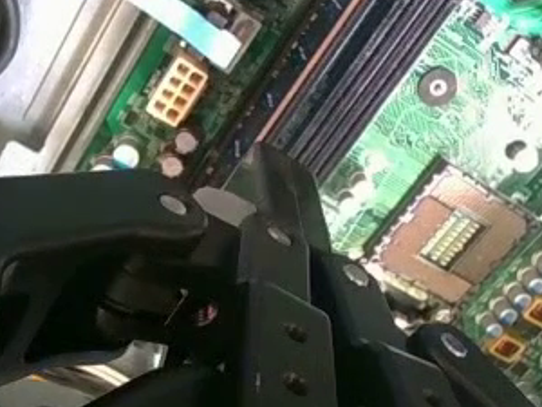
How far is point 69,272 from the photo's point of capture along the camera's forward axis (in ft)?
0.31

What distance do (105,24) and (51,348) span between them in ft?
0.46

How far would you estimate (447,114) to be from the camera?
223 millimetres

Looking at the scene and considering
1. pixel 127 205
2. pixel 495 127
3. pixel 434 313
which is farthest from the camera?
pixel 434 313

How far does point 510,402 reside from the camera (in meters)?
0.11

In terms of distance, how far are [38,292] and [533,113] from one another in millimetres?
179

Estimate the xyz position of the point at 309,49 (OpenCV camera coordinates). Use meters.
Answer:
(0.010, -0.041, 0.190)

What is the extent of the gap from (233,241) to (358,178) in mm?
115

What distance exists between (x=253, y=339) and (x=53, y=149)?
160 millimetres

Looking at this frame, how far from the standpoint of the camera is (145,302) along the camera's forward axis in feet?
0.36

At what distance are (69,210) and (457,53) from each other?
151 millimetres

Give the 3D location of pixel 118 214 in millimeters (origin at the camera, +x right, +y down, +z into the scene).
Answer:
(-22, 2, 101)

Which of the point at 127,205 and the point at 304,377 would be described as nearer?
the point at 304,377

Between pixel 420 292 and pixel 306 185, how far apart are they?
11.6cm

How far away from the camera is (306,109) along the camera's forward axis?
0.22 meters

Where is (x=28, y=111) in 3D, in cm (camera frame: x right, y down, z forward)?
(-7.8, -3.0, 22.7)

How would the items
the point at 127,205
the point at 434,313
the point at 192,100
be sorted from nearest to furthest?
1. the point at 127,205
2. the point at 192,100
3. the point at 434,313

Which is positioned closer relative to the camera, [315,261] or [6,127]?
[315,261]

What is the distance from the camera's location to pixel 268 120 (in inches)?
7.82

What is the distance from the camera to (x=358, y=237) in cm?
24.1

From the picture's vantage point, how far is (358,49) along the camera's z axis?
0.21 meters

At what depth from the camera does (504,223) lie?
0.789 feet

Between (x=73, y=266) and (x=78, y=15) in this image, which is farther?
(x=78, y=15)
